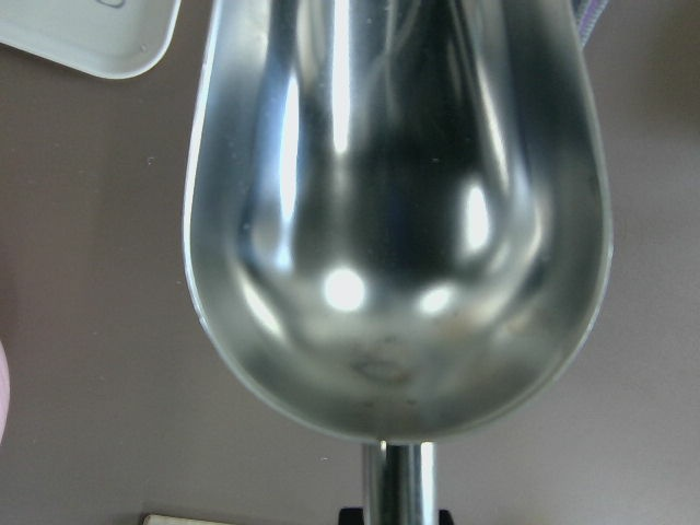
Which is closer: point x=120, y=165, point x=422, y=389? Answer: point x=422, y=389
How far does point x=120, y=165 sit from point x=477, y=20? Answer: 22.8 cm
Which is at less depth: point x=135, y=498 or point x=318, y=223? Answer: point x=318, y=223
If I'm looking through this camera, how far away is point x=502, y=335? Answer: 13.9 cm
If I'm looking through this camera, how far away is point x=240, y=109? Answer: 14.2 cm
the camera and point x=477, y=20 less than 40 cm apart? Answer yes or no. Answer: yes
